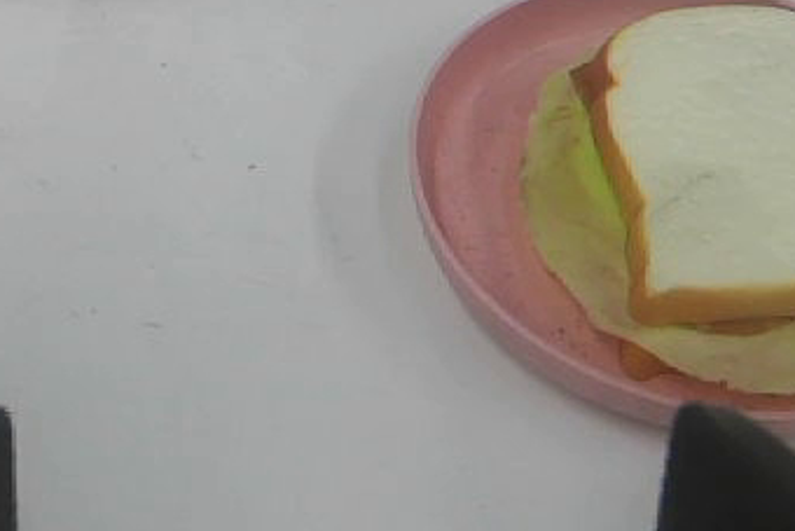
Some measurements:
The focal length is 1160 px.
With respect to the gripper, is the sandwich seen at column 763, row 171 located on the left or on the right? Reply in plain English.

From the hand's current position, the sandwich seen at column 763, row 171 is to the right.

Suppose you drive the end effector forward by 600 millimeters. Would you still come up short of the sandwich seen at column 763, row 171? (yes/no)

no

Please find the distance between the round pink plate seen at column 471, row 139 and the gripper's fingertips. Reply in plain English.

Distance from the claw tips to the round pink plate seen at column 471, row 139 is estimated at 0.346 meters.

